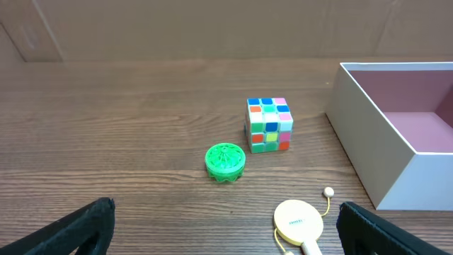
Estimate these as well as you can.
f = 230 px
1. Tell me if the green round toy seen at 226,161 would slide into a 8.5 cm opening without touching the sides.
Yes.
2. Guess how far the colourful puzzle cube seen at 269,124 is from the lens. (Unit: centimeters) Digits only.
30.0
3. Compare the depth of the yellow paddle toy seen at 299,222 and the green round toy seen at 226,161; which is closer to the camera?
yellow paddle toy
